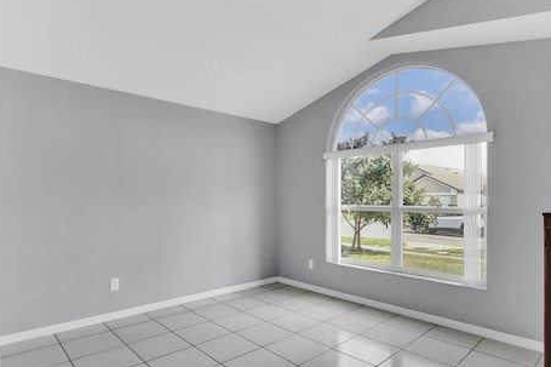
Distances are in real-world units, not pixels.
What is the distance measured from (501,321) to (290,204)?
2.78 metres

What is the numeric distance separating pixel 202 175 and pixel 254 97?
114 centimetres

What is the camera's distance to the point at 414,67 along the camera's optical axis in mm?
3699

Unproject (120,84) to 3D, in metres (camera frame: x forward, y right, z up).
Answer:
(3.49, -1.55, 0.98)

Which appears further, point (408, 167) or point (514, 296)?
point (408, 167)

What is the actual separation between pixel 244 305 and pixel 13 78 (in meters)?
3.13

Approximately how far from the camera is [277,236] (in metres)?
5.07

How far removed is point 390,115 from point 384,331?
229 centimetres

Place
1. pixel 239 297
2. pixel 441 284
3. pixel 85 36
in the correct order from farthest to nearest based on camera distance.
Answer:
pixel 239 297, pixel 441 284, pixel 85 36

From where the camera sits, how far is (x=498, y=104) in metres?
3.07

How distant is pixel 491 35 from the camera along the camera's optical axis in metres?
2.95

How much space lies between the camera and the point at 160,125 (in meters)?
3.91

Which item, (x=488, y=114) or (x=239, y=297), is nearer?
(x=488, y=114)

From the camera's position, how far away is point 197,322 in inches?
133

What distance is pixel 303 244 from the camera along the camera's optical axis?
185 inches

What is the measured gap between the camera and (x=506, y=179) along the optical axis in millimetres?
2993

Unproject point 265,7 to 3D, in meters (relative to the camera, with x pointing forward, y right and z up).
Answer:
(2.81, -0.08, 1.38)

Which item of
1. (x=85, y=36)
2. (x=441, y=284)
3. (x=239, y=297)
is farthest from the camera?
(x=239, y=297)

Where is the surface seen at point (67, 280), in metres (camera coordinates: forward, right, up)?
(3.19, -1.96, -0.92)

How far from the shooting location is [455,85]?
3.42 m

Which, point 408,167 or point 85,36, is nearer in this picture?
point 85,36

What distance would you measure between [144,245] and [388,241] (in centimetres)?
275

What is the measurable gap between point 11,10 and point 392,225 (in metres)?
3.83
